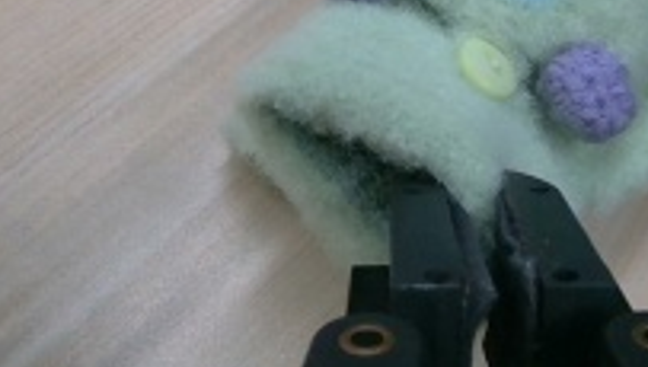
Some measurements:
Q1. Tell me the distance between the camera and the spot at pixel 23,346.
A. 13 cm
B. 23 cm
A1. A

Q2. Say whether the spot at pixel 362,209 sits closer to the lens than the spot at pixel 515,355 does.
A. No
B. Yes
A2. A

Q3. Report the depth value at the spot at pixel 365,74.
A. 9 cm
B. 18 cm
C. 5 cm
A3. A

Q4. The spot at pixel 365,74 to the spot at pixel 515,355, how far?
A. 4 cm
B. 2 cm
C. 3 cm
D. 1 cm
A4. A

Q5. Depth difference? the spot at pixel 266,46 vs. the spot at pixel 502,266.
A. 14 cm
B. 8 cm
C. 25 cm
D. 5 cm
A5. B

Q6. how far is it the spot at pixel 502,266 to the spot at pixel 362,209
Answer in cm.
A6. 3 cm

Q7. From this vantage point, how far off is the spot at pixel 563,359?
A. 7 cm
B. 14 cm
A7. A

Q8. How far off is the spot at pixel 266,46 from the spot at pixel 563,359?
A. 5 cm
B. 12 cm
C. 2 cm
D. 25 cm
A8. B

